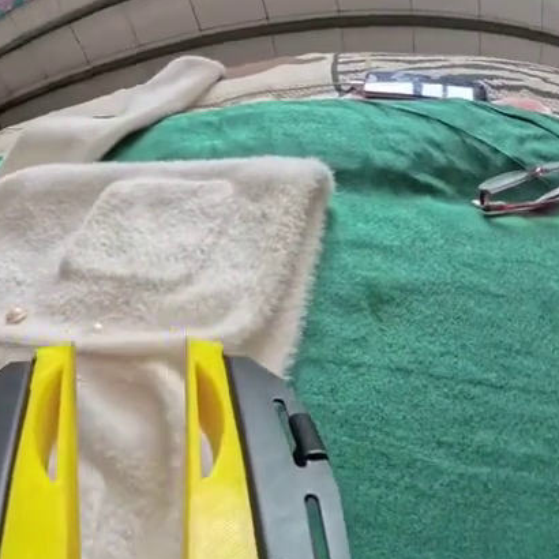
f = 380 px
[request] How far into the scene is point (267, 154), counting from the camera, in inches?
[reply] 16.7 in
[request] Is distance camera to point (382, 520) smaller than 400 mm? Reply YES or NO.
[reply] YES
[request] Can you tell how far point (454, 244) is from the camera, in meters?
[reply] 0.328 m
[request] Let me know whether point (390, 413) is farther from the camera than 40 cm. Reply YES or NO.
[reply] NO
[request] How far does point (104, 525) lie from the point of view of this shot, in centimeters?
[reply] 18.2 cm
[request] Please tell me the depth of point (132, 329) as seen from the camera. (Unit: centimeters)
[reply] 28.3 cm
